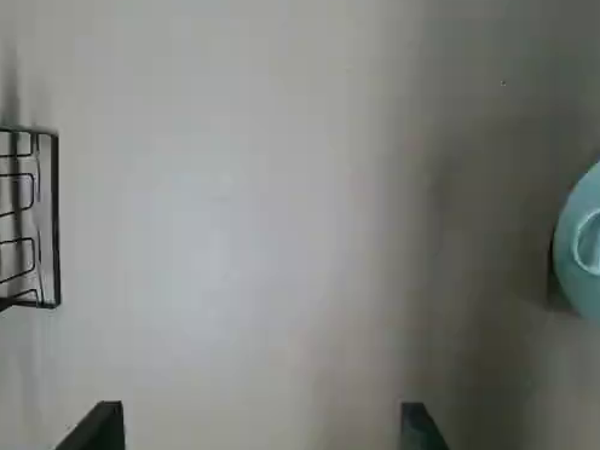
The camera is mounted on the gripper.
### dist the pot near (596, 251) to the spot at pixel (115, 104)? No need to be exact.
~561 mm

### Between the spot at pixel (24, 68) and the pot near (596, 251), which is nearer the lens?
the pot near (596, 251)

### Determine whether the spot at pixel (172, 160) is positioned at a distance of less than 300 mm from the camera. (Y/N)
N

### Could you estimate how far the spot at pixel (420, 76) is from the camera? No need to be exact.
~563 mm

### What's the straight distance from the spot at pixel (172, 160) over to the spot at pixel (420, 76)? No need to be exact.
~313 mm

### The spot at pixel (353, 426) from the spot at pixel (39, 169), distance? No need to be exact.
~535 mm

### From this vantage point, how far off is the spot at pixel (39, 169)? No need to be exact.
~585 mm

